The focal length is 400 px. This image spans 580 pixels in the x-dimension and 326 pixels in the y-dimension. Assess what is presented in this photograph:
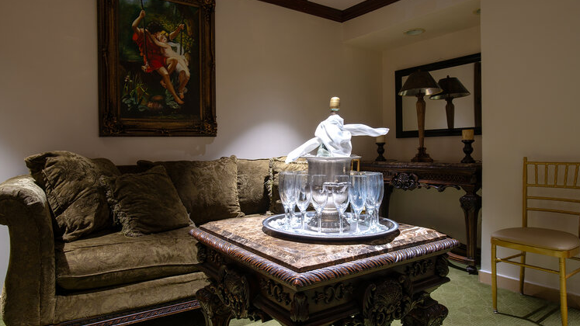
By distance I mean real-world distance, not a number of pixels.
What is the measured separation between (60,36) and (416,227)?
2.69 m

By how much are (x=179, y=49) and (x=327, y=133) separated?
6.93 feet

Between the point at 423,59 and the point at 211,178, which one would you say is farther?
the point at 423,59

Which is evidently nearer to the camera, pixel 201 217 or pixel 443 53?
pixel 201 217

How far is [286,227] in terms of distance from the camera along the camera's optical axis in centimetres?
156

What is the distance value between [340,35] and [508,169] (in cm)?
235

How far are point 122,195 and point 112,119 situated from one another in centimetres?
81

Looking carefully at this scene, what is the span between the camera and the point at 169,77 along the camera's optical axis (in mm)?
3215

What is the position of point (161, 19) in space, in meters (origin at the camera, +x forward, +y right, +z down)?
(3.18, -1.03, -1.16)

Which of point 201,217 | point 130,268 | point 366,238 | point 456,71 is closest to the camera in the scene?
point 366,238

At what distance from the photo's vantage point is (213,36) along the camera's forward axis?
3.42 m

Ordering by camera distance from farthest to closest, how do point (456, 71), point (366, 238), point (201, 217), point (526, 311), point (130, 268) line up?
point (456, 71) > point (201, 217) > point (526, 311) > point (130, 268) > point (366, 238)

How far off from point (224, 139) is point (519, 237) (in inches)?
93.6

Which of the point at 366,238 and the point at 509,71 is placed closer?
the point at 366,238

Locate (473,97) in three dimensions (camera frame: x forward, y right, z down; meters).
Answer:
(3.73, 1.73, -0.62)

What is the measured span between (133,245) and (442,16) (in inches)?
123

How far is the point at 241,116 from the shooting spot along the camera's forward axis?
363 cm

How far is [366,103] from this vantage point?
4.56m

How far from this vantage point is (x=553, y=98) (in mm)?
2603

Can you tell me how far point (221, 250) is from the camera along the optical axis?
55.3 inches

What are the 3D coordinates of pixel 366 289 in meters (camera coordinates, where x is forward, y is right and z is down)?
(1.20, 0.23, 0.38)

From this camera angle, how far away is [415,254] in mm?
1320

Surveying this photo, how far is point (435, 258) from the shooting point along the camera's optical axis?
4.78 feet
